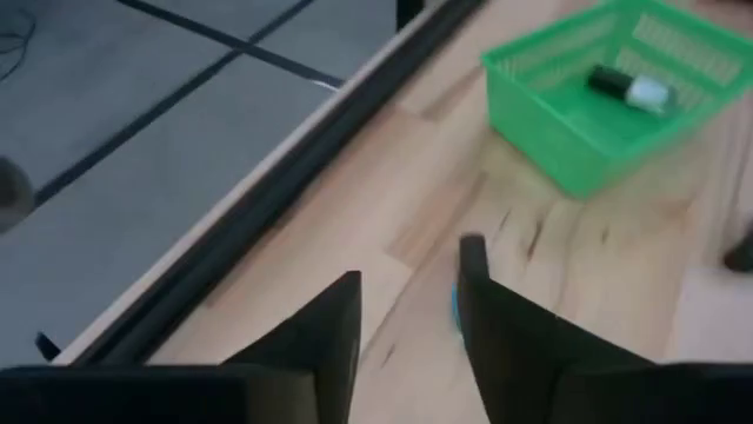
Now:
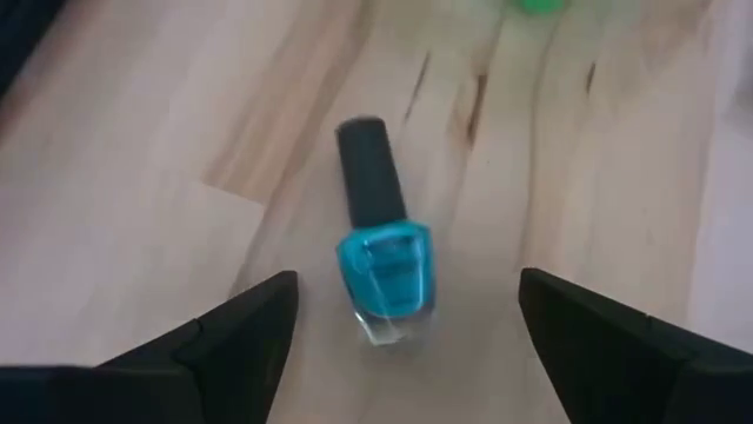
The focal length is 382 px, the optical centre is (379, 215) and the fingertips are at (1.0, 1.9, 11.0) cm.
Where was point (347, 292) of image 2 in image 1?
[454, 321]
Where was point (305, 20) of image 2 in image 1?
[447, 182]
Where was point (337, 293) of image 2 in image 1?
[447, 320]
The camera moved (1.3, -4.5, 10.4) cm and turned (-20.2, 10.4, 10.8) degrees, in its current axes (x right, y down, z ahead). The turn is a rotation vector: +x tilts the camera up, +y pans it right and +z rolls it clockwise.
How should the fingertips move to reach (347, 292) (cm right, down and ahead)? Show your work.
Same point in image 1: (454, 321)
Lens distortion: small
Corrected for the turn = (454, 321) rotated by (20.2, -10.4, -10.8) degrees = (387, 175)
Disparity in y = 175 − 292 = -117 px
Pixels from centre = 175 − 215 = -40 px
Depth = (focal length × move down − pixels from centre × move ahead) ÷ disparity = (382 × (-4.5) − (-40) × 10.4) ÷ (-117) = (-1719 − (-416)) ÷ (-117) = -1303 ÷ (-117) = 11.1 cm
Right of the camera = (x − centre x) × depth ÷ focal length = (347 − 379) × 11.1 ÷ 382 = -0.9 cm
Down from the camera = (y − centre y) × depth ÷ focal length = (292 − 215) × 11.1 ÷ 382 = 2.2 cm
From the fingertips = (right, down, depth) − fingertips = (-0.9, 2.2, 11.1) − (1.0, 1.9, 11.0) = (-1.9, 0.3, 0.1) cm
Between the fingers? yes
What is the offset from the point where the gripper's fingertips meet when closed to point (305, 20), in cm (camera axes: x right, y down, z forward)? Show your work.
Same point in image 1: (447, 182)
Lens distortion: small
Corrected for the turn = (447, 182) rotated by (20.2, -10.4, -10.8) degrees = (358, 31)
Disparity in x = 358 − 305 = 53 px
Pixels from centre = 358 − 379 = -21 px
Depth = (focal length × move right − pixels from centre × move ahead) ÷ disparity = (382 × 1.3 − (-21) × 10.4) ÷ 53 = (496.6 − (-218.4)) ÷ 53 = 715 ÷ 53 = 13.5 cm
Right of the camera = (x − centre x) × depth ÷ focal length = (305 − 379) × 13.5 ÷ 382 = -2.6 cm
Down from the camera = (y − centre y) × depth ÷ focal length = (20 − 215) × 13.5 ÷ 382 = -6.9 cm
From the fingertips = (right, down, depth) − fingertips = (-2.6, -6.9, 13.5) − (1.0, 1.9, 11.0) = (-3.6, -8.8, 2.5) cm
Between the fingers? no
